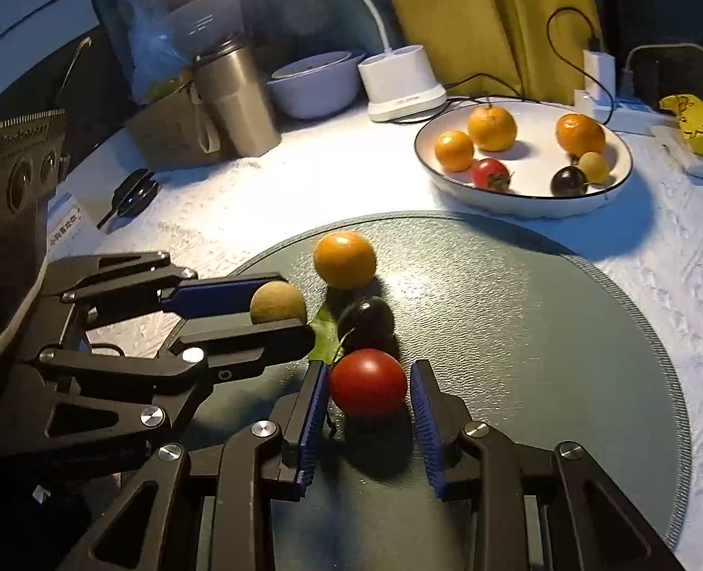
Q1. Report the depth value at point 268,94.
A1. 13.6 inches

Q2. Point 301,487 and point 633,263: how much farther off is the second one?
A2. 2.7 inches

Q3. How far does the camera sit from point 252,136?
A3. 14.3 inches

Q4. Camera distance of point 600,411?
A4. 3.8 inches

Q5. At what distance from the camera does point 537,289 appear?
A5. 5.7 inches

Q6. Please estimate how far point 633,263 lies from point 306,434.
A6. 7.6 inches

